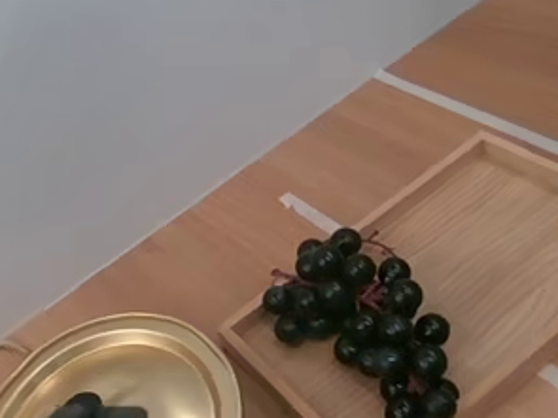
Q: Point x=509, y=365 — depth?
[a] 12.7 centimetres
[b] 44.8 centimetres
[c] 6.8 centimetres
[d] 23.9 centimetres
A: [b] 44.8 centimetres
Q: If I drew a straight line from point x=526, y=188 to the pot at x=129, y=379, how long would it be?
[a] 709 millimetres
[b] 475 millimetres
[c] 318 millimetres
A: [c] 318 millimetres
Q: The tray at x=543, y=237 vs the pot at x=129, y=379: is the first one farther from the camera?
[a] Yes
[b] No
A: [a] Yes
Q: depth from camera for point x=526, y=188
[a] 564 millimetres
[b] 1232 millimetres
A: [a] 564 millimetres
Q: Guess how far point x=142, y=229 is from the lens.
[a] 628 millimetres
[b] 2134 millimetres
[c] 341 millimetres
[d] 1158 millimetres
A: [a] 628 millimetres
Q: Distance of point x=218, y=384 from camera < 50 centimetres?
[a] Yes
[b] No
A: [a] Yes
